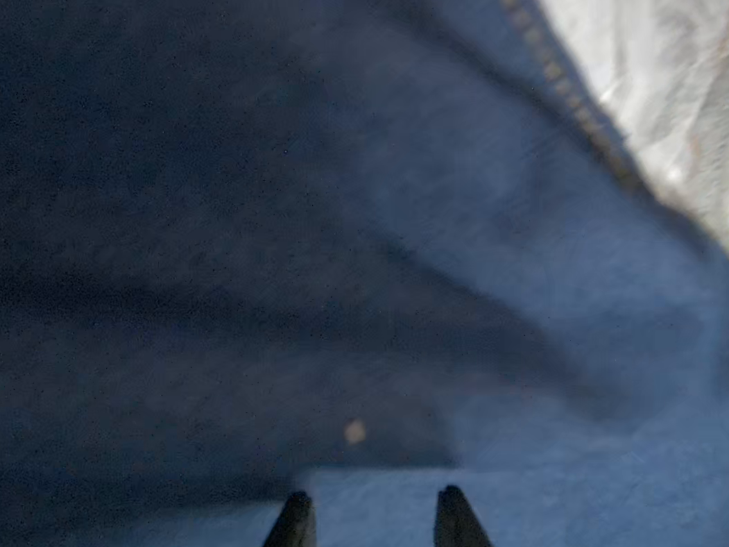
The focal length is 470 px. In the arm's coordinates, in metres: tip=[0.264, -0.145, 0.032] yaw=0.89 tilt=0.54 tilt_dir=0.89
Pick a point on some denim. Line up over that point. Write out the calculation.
Denim: at (182, 180)
Where the gripper would land: (347, 460)
Offset right in the picture ≈ -0.023 m
Offset up in the picture ≈ 0.065 m
Picture right, in the arm's axes = (cos(yaw), sin(yaw)) = (cos(0.89), sin(0.89)) = (0.629, 0.777)
Picture up, in the arm's axes = (-sin(yaw), cos(yaw)) = (-0.777, 0.629)
Move = offset right * picture right + offset up * picture up = -0.023 * (0.629, 0.777) + 0.065 * (-0.777, 0.629) = (-0.065, 0.023) m
Goal = tip + move = (0.264, -0.145) + (-0.065, 0.023) = (0.199, -0.122) m
Length of the move = sqrt((-0.065)^2 + 0.023^2) = 0.069 m
Lined up before the move (within 0.02 m)? 0.069 >= 0.02, so no
